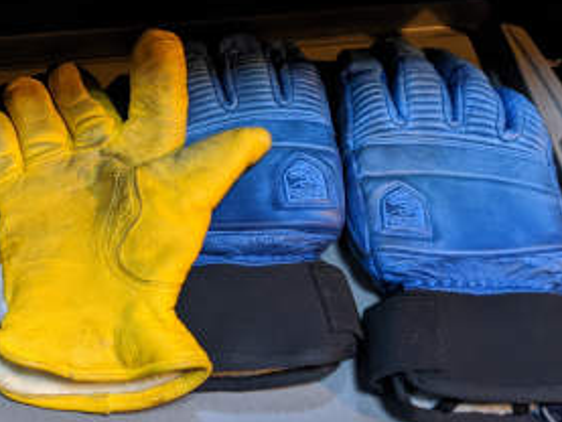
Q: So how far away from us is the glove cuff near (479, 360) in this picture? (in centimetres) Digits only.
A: 77.8
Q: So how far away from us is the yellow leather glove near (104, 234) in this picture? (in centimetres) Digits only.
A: 83.7
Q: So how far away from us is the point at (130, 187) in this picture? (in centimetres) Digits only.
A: 83.9
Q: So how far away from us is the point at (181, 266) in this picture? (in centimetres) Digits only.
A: 80.1
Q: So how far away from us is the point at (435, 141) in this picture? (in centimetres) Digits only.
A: 85.8
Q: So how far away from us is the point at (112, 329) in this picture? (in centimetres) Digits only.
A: 79.7
